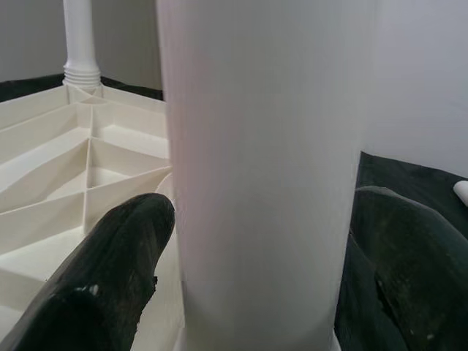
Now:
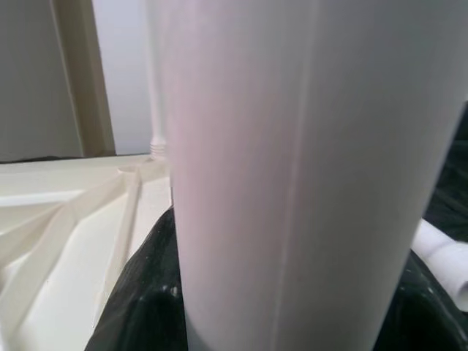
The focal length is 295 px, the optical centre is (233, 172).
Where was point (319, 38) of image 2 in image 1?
out of view
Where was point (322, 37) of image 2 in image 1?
out of view
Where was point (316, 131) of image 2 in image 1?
out of view
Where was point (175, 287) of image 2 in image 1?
moved
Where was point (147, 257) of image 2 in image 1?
on the gripper
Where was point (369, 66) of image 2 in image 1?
out of view
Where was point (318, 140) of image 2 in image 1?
out of view
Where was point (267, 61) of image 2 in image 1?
out of view
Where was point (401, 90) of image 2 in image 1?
out of view
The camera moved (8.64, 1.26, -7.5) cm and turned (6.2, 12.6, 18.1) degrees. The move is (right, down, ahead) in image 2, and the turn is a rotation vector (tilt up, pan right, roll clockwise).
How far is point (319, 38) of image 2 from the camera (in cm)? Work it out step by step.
Match in image 1: out of view, so can't triangulate
Estimated depth ≈ 4.3 cm
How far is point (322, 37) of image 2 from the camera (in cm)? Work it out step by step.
Match in image 1: out of view, so can't triangulate
Estimated depth ≈ 4.3 cm
